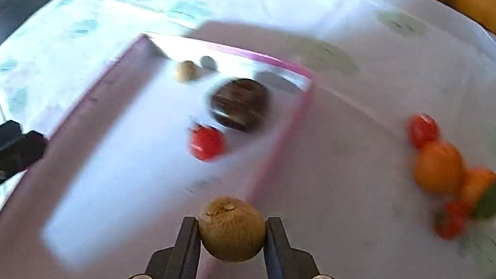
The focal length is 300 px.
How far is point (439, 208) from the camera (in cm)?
18.0
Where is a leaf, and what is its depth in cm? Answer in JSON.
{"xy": [483, 209], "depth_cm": 14.6}
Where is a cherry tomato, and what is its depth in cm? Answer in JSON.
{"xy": [421, 128], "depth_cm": 19.7}
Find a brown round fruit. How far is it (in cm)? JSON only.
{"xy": [233, 231], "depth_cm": 10.6}
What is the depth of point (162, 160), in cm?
23.5
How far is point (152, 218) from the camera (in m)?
0.21
